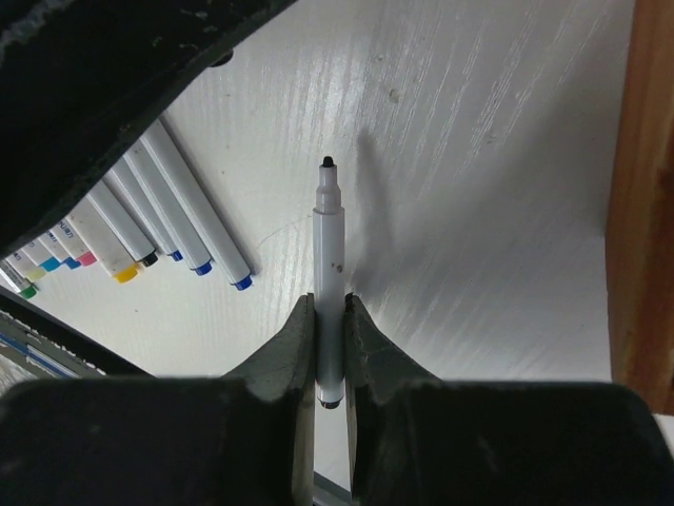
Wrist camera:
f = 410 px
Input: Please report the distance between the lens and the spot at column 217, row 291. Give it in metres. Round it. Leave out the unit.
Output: 0.19
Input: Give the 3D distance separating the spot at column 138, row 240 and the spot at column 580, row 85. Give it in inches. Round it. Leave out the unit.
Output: 7
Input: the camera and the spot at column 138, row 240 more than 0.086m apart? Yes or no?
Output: yes
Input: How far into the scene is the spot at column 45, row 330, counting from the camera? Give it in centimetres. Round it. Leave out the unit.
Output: 35
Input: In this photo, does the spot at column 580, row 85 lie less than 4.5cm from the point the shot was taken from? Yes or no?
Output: no
